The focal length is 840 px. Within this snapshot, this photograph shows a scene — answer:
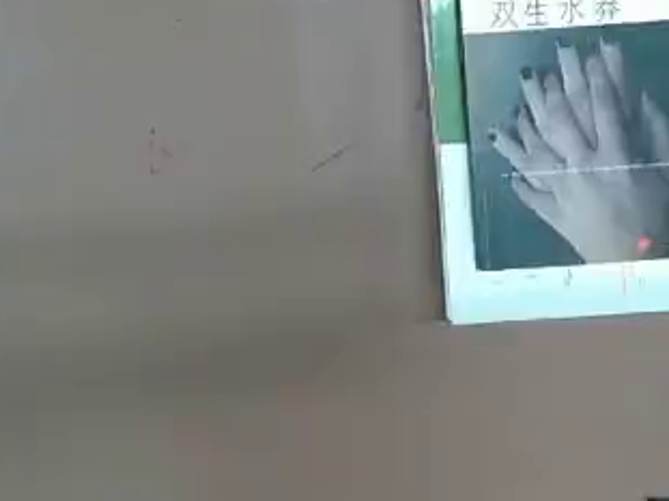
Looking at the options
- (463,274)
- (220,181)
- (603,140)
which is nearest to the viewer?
(603,140)

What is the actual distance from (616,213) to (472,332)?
0.481 ft

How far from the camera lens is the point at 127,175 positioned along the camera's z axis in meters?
0.632

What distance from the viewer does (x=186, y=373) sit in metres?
0.655

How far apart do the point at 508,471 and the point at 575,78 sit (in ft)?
1.011

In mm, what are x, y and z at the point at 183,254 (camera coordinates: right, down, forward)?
(-109, 3, 639)

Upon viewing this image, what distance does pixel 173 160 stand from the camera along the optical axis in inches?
24.64

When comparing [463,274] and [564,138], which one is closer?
[564,138]

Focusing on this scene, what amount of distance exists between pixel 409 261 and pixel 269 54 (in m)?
0.181

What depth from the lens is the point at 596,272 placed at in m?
0.559

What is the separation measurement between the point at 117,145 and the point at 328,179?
154 millimetres

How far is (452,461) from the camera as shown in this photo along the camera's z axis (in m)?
0.646

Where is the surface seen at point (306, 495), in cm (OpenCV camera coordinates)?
(-2.0, 19.0, 66.3)

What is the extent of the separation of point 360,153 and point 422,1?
0.118m

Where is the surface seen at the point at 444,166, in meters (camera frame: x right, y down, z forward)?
(0.075, -0.057, 0.564)

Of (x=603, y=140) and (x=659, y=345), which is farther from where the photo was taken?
(x=659, y=345)

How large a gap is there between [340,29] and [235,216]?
15.7 cm

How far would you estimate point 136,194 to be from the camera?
2.079ft

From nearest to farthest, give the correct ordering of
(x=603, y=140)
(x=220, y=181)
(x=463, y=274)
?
(x=603, y=140) < (x=463, y=274) < (x=220, y=181)

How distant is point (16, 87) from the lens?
628 millimetres

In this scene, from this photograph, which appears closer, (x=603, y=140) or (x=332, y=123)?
(x=603, y=140)

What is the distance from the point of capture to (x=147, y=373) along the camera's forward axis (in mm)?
659

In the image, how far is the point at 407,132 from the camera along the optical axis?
1.981ft
